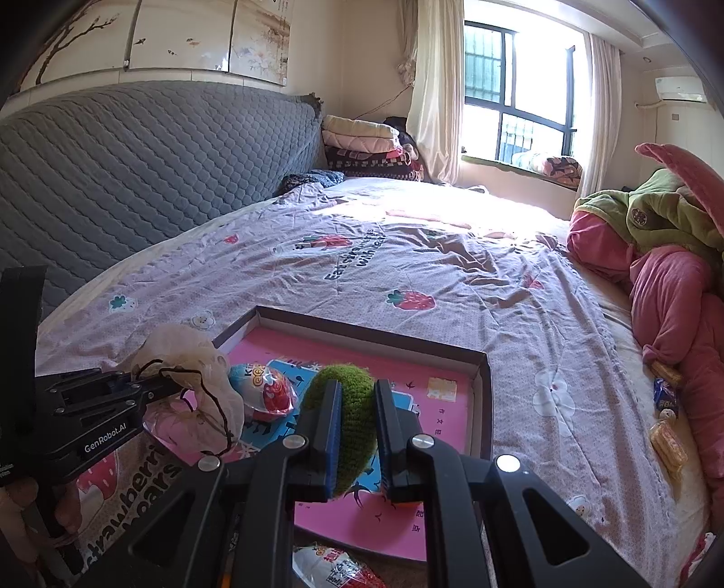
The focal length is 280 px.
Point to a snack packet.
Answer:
(335, 568)

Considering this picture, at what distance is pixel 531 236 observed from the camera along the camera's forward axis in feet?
2.31

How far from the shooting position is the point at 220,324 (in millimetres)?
359

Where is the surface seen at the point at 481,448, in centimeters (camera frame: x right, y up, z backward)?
(10.4, -11.1, -20.1)

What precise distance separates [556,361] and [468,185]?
2.51 metres

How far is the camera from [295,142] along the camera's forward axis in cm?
126.0

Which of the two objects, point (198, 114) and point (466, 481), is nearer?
point (466, 481)

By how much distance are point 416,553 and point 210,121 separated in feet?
3.96

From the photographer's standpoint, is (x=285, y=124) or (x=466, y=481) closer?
(x=466, y=481)

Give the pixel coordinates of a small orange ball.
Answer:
(408,505)

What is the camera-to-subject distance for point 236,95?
80.8 centimetres

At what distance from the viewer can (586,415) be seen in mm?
233

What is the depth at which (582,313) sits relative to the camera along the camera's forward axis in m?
0.38

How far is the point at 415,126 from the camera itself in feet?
6.59

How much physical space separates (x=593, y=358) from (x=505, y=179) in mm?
2545

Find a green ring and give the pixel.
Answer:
(349,407)

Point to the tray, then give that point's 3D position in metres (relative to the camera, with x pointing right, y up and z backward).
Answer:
(480,398), at (0.121, -0.082, -0.251)

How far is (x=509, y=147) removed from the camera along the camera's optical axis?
2.48 m

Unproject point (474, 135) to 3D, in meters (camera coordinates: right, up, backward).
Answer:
(1.310, 2.064, -2.472)

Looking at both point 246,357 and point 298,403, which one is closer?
point 298,403

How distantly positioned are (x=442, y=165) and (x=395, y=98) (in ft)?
2.66
